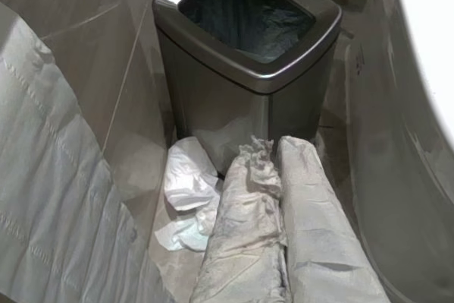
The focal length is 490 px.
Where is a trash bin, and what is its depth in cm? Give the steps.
Position in the image: (245, 23)
Opposite edges: (166, 73), (336, 38)
Size in the image = √((336 - 166)² + (73 - 38)²) = 174 px
True size ≈ 25.4 cm
Depth = focal length · true size / size in the image = 490 · 25.4 / 174 = 71.5 cm
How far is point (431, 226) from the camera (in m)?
0.492
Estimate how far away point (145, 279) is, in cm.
38.8
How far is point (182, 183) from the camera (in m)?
0.866
